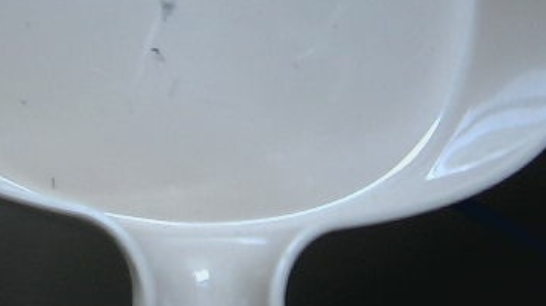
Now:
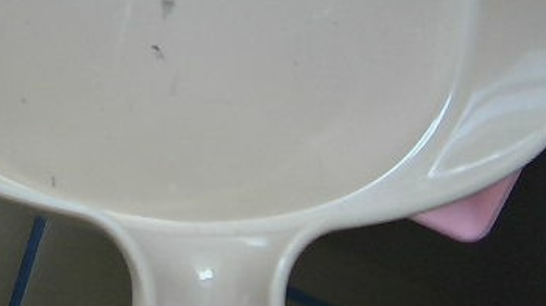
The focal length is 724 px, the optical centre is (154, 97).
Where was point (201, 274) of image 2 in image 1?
moved
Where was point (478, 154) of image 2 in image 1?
moved
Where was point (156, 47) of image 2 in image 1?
moved
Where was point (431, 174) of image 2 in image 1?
moved
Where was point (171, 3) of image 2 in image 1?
moved
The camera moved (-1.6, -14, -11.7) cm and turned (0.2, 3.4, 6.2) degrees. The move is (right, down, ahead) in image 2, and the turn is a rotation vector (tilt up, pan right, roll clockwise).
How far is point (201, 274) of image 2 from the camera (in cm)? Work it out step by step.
In image 1: it moved, so can't triangulate
Depth ~ 14.8 cm
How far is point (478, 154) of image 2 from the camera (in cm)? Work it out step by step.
In image 1: it moved, so can't triangulate
Depth ~ 19.5 cm
